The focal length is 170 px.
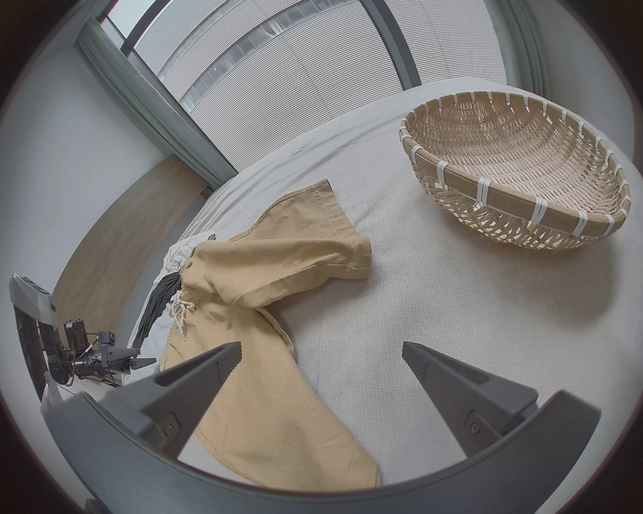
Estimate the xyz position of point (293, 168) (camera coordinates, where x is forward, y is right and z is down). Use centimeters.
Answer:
(49.2, -8.2, -27.0)

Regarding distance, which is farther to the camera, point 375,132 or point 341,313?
point 375,132

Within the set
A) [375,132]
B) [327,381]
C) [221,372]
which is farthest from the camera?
[375,132]

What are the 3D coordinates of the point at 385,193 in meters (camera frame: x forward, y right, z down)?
(0.228, 0.091, -0.090)

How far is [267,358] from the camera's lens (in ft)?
0.505

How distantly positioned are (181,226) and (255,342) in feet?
4.069

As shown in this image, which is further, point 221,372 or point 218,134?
point 218,134

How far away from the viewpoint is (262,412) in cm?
12.1

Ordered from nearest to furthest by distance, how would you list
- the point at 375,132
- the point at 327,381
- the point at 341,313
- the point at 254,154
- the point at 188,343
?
1. the point at 327,381
2. the point at 341,313
3. the point at 188,343
4. the point at 375,132
5. the point at 254,154

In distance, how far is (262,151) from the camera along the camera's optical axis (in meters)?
1.097

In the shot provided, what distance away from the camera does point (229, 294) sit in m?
0.185

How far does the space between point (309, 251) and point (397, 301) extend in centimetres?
9.5

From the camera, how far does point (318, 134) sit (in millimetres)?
670

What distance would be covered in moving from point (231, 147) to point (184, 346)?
1339 mm

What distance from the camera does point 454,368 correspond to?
5.1 cm

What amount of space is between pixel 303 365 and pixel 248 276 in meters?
0.120

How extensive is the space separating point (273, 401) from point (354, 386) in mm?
72

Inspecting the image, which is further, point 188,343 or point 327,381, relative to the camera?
point 188,343

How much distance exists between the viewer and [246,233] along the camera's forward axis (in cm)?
38.6

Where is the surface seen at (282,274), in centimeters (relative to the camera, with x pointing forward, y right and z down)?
(17.1, -3.8, 1.7)

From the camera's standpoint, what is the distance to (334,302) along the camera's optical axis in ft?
0.573

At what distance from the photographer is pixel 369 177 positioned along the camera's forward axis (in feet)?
0.892

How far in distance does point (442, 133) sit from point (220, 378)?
1.118 feet
